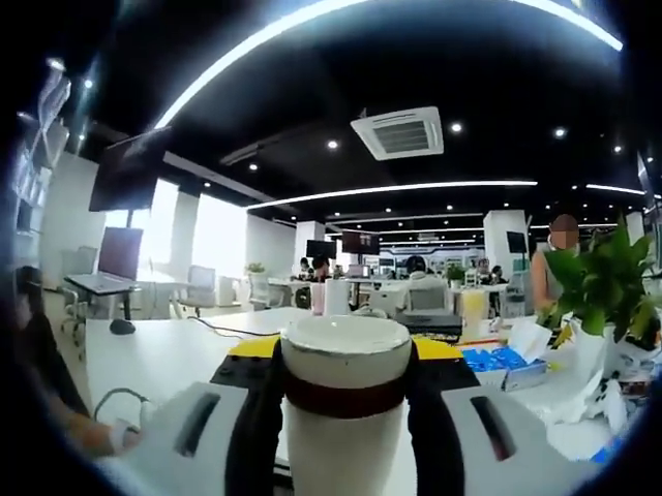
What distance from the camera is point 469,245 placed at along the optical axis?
5181 millimetres

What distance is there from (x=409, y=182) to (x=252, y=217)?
424.1 cm

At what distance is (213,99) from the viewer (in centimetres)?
200.7

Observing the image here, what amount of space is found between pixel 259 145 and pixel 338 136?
4.425ft

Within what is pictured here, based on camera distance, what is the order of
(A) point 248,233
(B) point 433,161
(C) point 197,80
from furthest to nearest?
(A) point 248,233
(B) point 433,161
(C) point 197,80

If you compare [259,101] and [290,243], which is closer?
[259,101]

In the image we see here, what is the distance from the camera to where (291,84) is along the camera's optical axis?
6.407ft

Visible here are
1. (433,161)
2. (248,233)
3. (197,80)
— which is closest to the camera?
(197,80)

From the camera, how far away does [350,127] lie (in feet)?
9.01

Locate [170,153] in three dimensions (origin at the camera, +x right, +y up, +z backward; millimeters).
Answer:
(-3177, 1601, -2822)

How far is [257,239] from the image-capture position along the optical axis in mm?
5797

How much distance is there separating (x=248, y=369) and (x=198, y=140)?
13.366 ft

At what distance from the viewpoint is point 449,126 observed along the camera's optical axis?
240.6 centimetres

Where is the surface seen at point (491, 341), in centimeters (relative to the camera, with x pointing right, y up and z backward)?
(49.4, -33.6, -54.2)

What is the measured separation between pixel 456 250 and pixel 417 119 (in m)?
4.25

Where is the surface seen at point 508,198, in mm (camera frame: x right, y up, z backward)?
(4041, 1017, -4143)

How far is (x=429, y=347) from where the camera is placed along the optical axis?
0.09m

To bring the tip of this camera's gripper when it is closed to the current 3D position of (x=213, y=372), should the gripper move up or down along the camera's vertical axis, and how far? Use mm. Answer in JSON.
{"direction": "down", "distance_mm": 239}

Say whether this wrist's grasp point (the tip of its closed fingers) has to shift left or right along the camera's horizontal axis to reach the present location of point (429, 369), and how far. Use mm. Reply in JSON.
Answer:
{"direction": "right", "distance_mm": 23}

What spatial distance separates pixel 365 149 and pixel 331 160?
27.22 inches

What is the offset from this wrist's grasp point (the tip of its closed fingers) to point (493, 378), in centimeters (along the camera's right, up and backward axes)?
(28.1, -21.3, -15.3)

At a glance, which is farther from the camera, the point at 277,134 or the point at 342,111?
the point at 277,134

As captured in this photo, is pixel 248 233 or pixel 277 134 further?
pixel 248 233

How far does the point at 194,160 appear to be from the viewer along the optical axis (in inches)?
128.41

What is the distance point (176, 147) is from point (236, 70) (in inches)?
89.85

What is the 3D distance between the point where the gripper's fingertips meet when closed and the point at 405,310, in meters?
2.21

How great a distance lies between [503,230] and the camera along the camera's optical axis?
4.28m
